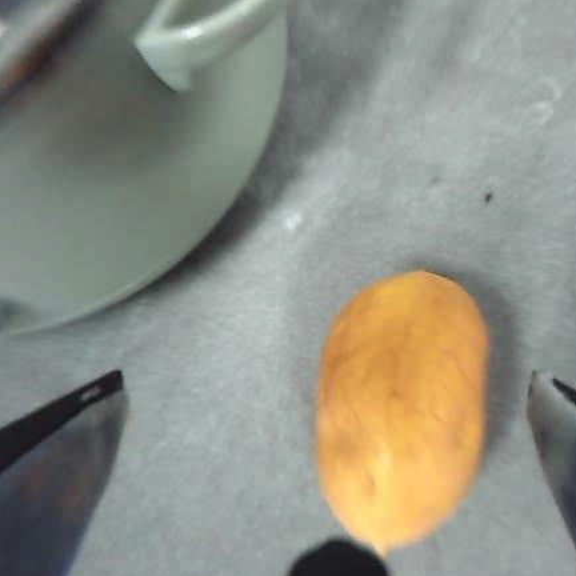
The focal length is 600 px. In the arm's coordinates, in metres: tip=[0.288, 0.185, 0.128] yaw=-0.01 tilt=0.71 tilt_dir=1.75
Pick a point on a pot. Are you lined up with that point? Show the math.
Pot: at (92, 144)
Where the gripper would land if it went straight down: (355, 412)
Offset right in the image ≈ -0.070 m
Offset up in the image ≈ 0.069 m
Image right, in the arm's axes = (cos(yaw), sin(yaw)) = (cos(-0.01), sin(-0.01)) = (1.000, -0.010)
Image up, in the arm's axes = (-sin(yaw), cos(yaw)) = (0.010, 1.000)
Move = offset right × image right + offset up × image up = -0.070 × (1.000, -0.010) + 0.069 × (0.010, 1.000) = (-0.069, 0.070) m
New position = tip + move = (0.288, 0.185) + (-0.069, 0.070) = (0.219, 0.255) m
Distance to move = √((-0.069)² + 0.070²) = 0.098 m
Lined up (within 0.02 m)? 0.098 ≥ 0.02, so no
